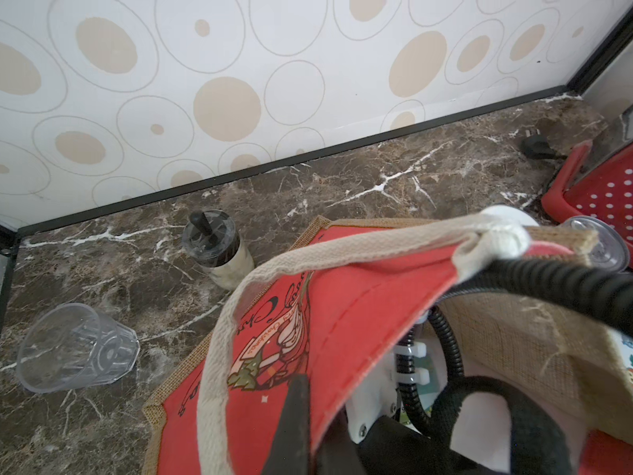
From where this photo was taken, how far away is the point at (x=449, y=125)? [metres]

~0.543 metres

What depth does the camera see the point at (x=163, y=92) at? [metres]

~0.369 metres

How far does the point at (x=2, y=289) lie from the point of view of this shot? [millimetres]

~428 millimetres

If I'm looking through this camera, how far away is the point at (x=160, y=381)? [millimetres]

~339 millimetres

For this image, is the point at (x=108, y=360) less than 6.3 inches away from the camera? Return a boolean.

false

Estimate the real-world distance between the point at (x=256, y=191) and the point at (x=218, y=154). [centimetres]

~9.7 centimetres

